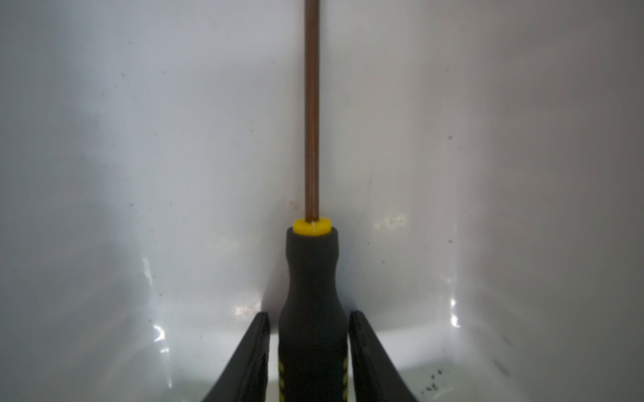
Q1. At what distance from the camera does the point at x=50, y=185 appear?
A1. 6.9 cm.

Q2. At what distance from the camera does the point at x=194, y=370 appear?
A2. 10.5 cm.

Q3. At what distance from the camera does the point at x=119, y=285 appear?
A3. 8.7 cm.

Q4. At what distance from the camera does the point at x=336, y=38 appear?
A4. 7.6 cm.

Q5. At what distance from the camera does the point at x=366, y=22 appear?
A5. 7.5 cm.

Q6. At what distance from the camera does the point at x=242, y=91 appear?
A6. 7.9 cm.

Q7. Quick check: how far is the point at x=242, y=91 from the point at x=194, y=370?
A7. 11.7 cm.

